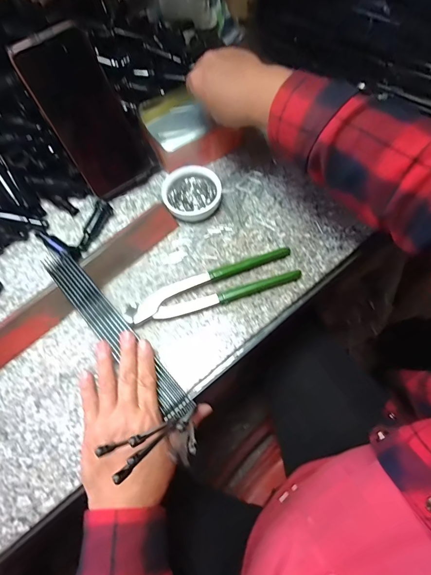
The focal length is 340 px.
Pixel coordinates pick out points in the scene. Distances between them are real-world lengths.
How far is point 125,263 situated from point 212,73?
22.8 cm

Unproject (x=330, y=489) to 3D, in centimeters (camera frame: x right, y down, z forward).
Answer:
(11.3, 19.8, 33.6)

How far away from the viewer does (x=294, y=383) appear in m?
0.543

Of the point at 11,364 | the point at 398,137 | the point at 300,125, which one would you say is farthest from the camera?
the point at 11,364

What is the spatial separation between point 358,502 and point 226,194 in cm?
35.7

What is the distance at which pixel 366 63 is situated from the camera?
437mm

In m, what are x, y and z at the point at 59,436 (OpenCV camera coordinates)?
(-0.155, 0.148, 0.340)

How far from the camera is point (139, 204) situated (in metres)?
0.452

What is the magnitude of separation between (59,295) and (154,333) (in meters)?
0.117

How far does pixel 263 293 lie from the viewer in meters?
0.390

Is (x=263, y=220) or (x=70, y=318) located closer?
(x=70, y=318)

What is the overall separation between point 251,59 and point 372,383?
454mm

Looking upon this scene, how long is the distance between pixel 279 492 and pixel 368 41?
0.582m

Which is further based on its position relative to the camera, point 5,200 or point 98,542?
point 5,200

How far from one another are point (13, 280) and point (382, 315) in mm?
795

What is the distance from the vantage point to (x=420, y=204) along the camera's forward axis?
0.879ft

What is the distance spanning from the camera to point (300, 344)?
54.6cm

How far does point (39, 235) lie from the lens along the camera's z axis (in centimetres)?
42.5

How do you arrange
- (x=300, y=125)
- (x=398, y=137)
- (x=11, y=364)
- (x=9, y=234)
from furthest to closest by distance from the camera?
(x=9, y=234), (x=11, y=364), (x=300, y=125), (x=398, y=137)

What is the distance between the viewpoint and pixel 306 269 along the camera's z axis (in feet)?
1.313

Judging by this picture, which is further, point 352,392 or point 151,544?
point 352,392

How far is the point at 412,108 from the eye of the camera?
0.424 m

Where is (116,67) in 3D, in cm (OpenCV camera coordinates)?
(-12.7, -28.1, 43.9)
